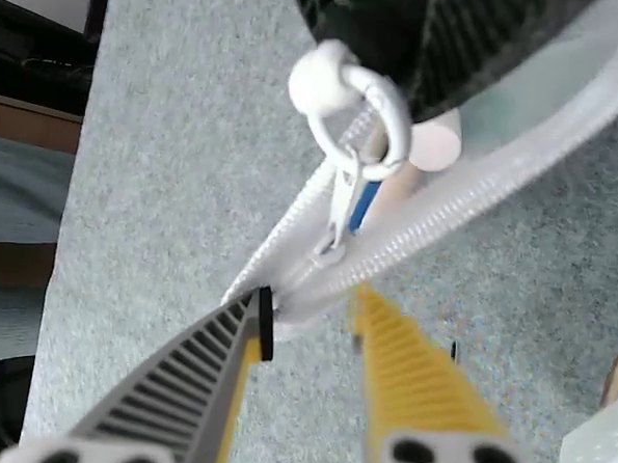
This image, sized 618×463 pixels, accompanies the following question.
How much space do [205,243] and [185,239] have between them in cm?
1.9

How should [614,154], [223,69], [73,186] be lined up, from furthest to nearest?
[73,186]
[223,69]
[614,154]

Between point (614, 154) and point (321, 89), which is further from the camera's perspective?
point (614, 154)

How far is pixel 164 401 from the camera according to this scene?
0.288 feet

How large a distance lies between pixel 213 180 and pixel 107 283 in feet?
0.459

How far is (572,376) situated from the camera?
246 millimetres

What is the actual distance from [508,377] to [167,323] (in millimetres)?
241

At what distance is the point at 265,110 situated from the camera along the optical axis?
31.7cm

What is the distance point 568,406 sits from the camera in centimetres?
24.8

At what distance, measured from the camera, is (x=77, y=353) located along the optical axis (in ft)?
1.358

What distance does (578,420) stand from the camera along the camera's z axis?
24.7 centimetres

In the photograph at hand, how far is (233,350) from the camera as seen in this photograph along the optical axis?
10.4 centimetres

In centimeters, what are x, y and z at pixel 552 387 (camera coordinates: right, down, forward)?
(12.5, 8.0, 25.0)

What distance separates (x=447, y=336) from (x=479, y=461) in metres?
0.202

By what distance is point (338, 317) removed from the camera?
0.301 metres

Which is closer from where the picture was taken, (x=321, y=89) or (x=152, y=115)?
(x=321, y=89)

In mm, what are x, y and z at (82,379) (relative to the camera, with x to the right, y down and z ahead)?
(-200, 131, 413)

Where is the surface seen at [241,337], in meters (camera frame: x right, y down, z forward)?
(-0.016, 0.025, 0.110)

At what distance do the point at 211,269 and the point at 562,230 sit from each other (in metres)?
0.224

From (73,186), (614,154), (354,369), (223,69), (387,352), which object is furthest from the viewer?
(73,186)

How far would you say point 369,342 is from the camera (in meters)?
0.112

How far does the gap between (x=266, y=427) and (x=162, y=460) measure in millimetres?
275

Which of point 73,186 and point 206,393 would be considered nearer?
point 206,393
